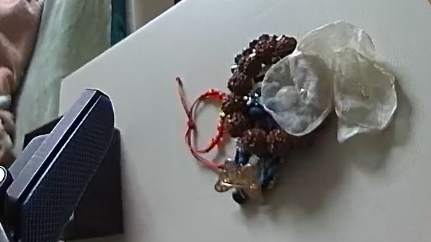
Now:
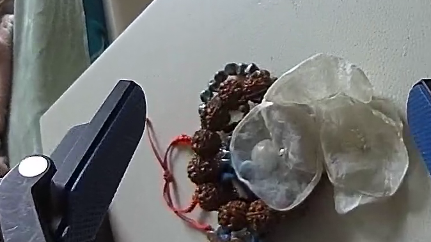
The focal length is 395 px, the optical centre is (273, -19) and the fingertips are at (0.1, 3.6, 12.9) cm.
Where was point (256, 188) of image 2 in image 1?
[277, 117]
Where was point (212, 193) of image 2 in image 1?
[241, 120]
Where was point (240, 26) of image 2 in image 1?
[273, 10]
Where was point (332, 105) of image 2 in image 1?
[345, 59]
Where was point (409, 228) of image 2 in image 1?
[393, 158]
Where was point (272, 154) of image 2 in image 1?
[293, 94]
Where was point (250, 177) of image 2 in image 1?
[274, 109]
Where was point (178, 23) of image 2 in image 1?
[214, 9]
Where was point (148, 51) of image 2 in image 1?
[181, 29]
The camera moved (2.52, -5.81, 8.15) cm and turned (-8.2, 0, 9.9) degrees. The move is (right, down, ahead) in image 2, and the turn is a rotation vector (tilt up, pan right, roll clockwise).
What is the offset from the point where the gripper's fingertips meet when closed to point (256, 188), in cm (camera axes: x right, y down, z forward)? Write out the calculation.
Same point in image 1: (277, 117)
Lens distortion: too large to triangulate
Estimated depth ~ 19.3 cm
Right of the camera ~ -0.9 cm
Down from the camera ~ 11.2 cm
From the fingertips = (right, down, depth) - fingertips = (-0.9, 11.2, 19.3) - (0.1, 3.6, 12.9) = (-1.0, 7.6, 6.4) cm
If I closed now, would that point be between the fingertips? no
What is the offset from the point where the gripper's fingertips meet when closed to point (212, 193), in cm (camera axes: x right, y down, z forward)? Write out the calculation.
Same point in image 1: (241, 120)
Lens distortion: too large to triangulate
Estimated depth ~ 19.8 cm
Right of the camera ~ -3.4 cm
Down from the camera ~ 12.0 cm
From the fingertips = (right, down, depth) - fingertips = (-3.4, 12.0, 19.8) - (0.1, 3.6, 12.9) = (-3.5, 8.4, 6.9) cm
If I closed now, would that point be between the fingertips? no
